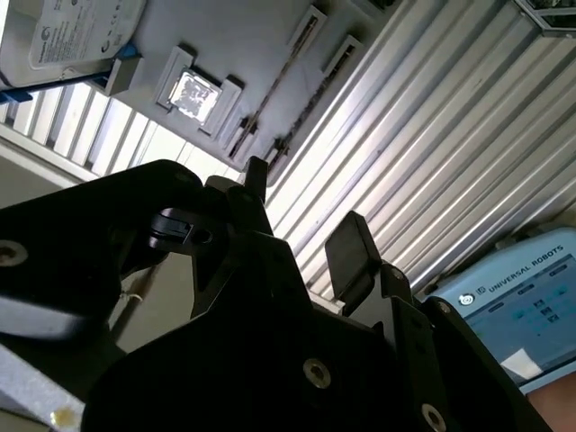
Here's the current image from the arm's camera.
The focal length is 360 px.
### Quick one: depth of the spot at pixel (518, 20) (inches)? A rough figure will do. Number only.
11

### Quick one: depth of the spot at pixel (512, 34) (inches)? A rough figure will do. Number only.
11

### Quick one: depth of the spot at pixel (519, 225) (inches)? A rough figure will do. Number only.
15

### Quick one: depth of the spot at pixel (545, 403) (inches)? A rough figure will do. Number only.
19

